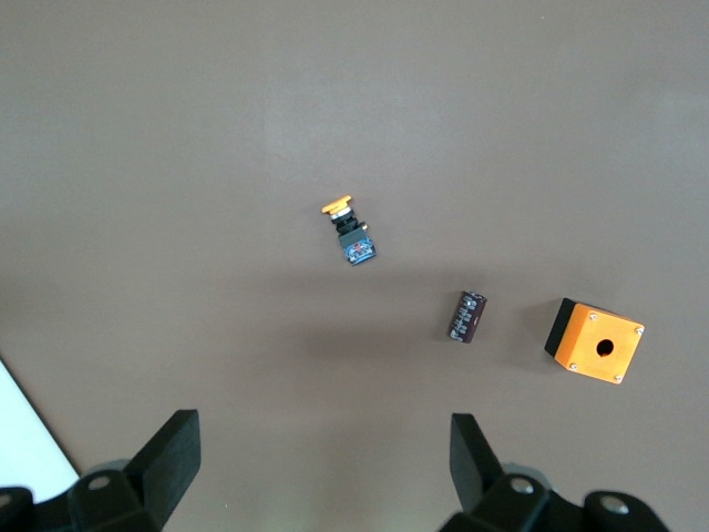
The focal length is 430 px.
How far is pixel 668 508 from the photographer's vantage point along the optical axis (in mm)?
613

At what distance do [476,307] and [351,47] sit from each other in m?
0.347

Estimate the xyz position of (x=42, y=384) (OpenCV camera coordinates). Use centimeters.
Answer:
(-42.8, 15.8, 57.7)

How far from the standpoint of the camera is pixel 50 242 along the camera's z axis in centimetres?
54.3

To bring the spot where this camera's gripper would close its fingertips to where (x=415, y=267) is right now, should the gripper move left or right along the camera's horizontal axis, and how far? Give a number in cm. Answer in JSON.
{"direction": "right", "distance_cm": 8.6}

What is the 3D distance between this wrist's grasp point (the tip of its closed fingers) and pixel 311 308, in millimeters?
398

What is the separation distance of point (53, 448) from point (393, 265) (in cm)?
52.8

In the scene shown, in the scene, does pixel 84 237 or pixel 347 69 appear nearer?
pixel 347 69

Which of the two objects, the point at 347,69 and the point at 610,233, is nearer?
the point at 347,69

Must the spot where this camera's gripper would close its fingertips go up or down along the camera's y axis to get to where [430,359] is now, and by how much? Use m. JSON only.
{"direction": "down", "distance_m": 0.063}

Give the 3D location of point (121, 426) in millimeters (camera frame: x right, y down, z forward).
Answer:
(-327, 219, 589)

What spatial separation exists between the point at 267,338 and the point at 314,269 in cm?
11.2

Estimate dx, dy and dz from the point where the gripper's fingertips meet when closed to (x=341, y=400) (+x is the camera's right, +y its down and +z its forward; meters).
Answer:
(-0.010, 0.121, 0.419)

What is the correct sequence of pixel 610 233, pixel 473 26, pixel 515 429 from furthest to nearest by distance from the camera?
pixel 515 429, pixel 610 233, pixel 473 26

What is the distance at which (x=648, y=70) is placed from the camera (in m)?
0.507

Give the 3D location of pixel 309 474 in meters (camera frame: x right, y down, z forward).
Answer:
(-0.067, 0.293, 0.603)

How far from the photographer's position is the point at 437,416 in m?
0.587

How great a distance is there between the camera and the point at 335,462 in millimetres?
600

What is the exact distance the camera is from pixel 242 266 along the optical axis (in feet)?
1.801

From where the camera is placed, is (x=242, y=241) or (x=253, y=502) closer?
(x=242, y=241)

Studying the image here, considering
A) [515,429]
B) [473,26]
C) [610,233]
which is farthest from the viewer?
[515,429]

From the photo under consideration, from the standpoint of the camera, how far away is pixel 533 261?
548 millimetres

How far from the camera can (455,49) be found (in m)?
0.502

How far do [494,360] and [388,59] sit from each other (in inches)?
15.92

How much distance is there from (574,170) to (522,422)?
0.343 meters

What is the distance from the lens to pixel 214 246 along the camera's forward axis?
1.785 ft

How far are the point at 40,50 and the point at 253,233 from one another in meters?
0.325
